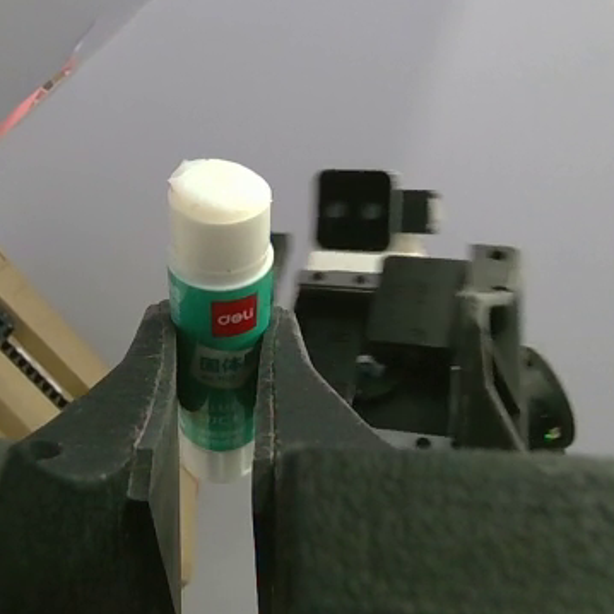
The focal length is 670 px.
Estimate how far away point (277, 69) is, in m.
0.833
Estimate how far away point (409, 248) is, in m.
0.341
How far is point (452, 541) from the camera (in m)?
0.030
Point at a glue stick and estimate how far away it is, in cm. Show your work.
Position in the image: (221, 247)
Opposite edges: (173, 320), (267, 320)
Size in the image = 267 - 173 = 94 px
Actual size ≈ 1.7 cm
Distance = focal length * actual size / size in the image = 670 * 1.7 / 94 = 12.1 cm
